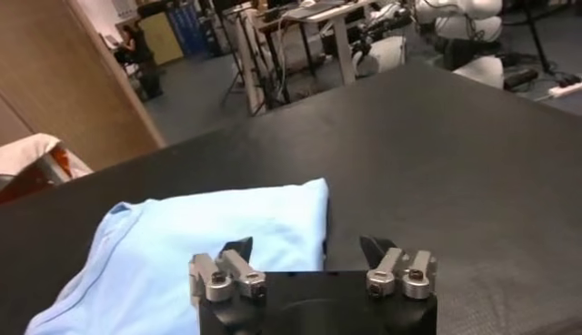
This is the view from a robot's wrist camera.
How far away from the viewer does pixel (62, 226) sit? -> The camera is 18.5in from pixel (62, 226).
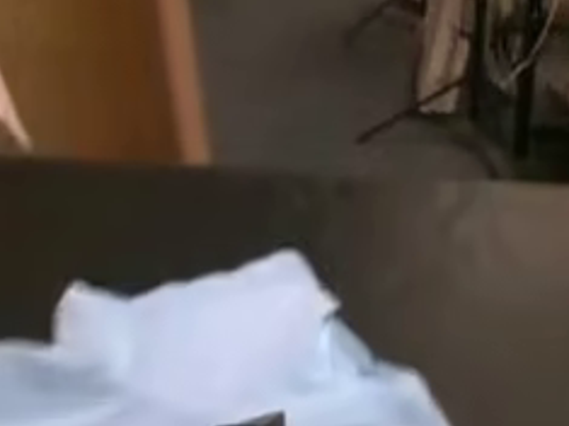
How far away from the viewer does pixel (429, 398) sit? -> The camera is 15.9in from pixel (429, 398).
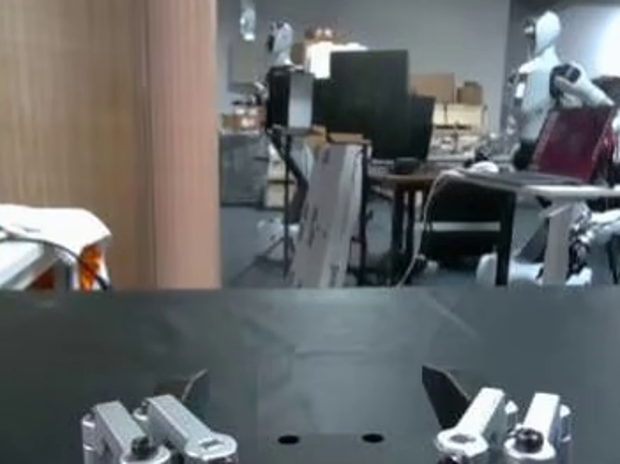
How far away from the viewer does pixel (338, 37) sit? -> The camera is 287.0in from pixel (338, 37).
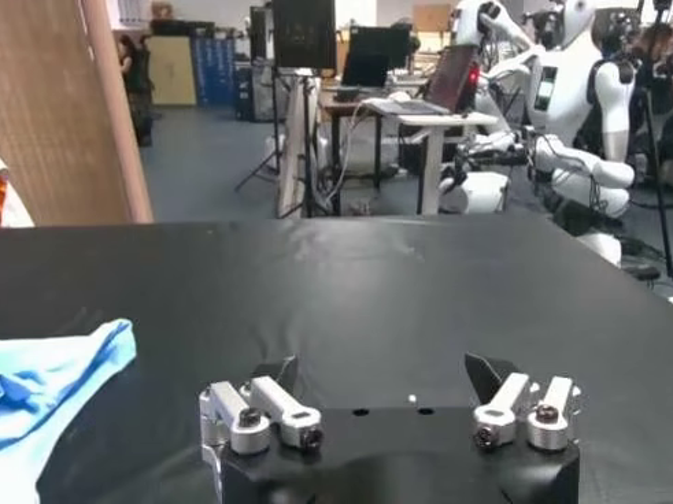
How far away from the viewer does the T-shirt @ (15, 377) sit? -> The camera is 13.7in from the T-shirt @ (15, 377).
